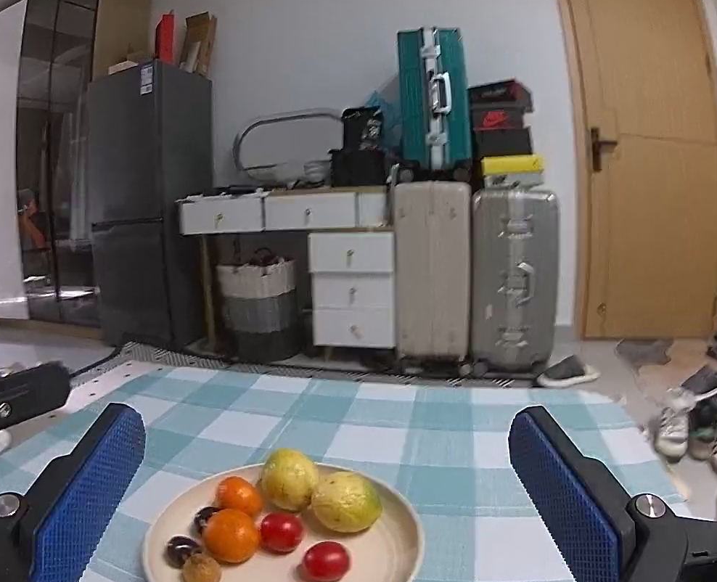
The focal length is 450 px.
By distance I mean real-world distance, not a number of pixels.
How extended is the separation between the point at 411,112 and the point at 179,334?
1658mm

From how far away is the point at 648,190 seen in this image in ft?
7.134

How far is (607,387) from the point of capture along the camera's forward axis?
1662 millimetres

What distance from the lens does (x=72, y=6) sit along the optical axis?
2.224 metres

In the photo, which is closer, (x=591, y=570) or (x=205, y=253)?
(x=591, y=570)

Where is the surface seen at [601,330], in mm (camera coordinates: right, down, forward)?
(1440, 233, 2346)

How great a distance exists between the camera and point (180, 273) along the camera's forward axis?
227.3 cm

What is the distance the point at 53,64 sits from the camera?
7.846 ft

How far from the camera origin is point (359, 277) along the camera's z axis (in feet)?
6.360

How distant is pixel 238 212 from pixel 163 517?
1851mm

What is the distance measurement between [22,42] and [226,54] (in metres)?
1.889

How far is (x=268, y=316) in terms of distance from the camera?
6.826 ft

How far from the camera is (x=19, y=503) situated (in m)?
0.059

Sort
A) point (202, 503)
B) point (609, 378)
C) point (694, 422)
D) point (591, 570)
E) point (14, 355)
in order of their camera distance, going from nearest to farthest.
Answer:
point (591, 570), point (202, 503), point (694, 422), point (609, 378), point (14, 355)

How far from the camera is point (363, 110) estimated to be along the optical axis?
73.60 inches

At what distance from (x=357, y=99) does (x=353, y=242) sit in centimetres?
102.5

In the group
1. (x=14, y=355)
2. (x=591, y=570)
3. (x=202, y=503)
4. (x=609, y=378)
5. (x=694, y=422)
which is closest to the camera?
(x=591, y=570)

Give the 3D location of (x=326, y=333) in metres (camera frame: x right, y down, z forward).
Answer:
(-0.143, 0.194, 2.028)

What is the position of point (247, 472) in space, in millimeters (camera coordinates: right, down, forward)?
(-98, 164, 368)

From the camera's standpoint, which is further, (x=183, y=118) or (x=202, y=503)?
(x=183, y=118)

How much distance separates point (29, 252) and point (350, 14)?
2944 millimetres

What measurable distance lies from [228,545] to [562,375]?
1.759 m

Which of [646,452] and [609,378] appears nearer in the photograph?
[646,452]
